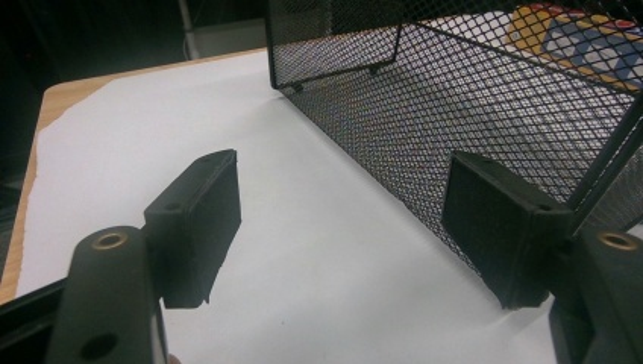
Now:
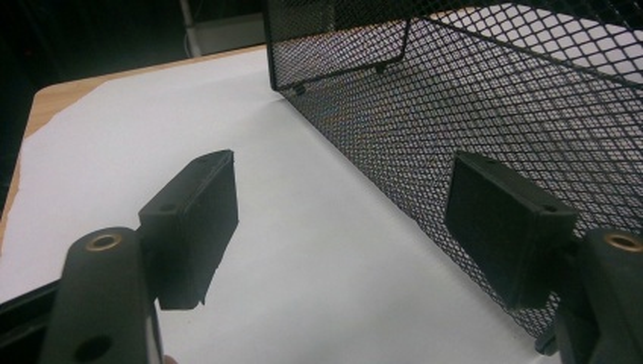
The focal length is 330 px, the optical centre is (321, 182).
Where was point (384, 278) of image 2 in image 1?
[376, 255]
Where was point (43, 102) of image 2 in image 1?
[53, 99]
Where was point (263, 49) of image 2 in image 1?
[263, 51]
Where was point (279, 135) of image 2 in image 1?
[280, 131]
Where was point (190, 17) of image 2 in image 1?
[189, 22]
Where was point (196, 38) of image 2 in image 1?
[195, 42]
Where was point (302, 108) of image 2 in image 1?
[301, 106]
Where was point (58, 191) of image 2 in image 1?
[73, 179]
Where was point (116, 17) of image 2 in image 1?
[116, 20]
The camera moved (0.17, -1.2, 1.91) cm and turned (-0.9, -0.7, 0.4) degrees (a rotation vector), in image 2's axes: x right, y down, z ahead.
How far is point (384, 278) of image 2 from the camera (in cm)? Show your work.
In image 1: (376, 255)
Lens distortion: small
Without the rotation = (376, 255) rotated by (0.9, 0.7, -0.4) degrees = (380, 249)
Shift in y = 249 - 278 = -29 px
Pixels from centre = 249 - 182 = 67 px
Depth = (focal length * move down - pixels from centre * move ahead) / shift = (330 * (-1.2) - 67 * 1.91) / (-29) = (-396 - 127.97) / (-29) = -523.97 / (-29) = 18.1 cm
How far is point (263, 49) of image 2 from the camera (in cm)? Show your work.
In image 1: (263, 51)
Lens distortion: small
Without the rotation = (263, 51) rotated by (0.9, 0.7, -0.4) degrees = (266, 46)
Shift in x = 266 - 263 = 3 px, too small to triangulate
Estimated depth ≈ 47.9 cm
